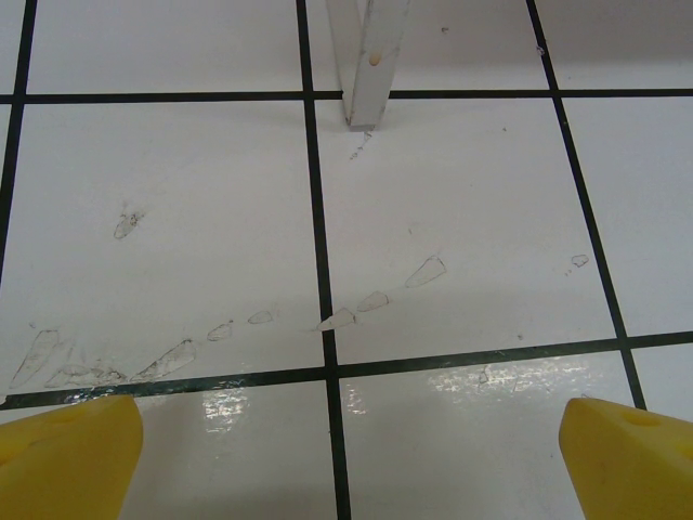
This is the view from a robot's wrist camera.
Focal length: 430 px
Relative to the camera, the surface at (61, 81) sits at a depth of 5.9 in.
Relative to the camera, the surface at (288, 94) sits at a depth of 6.2 in.
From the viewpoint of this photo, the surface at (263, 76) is 6.3 in away.
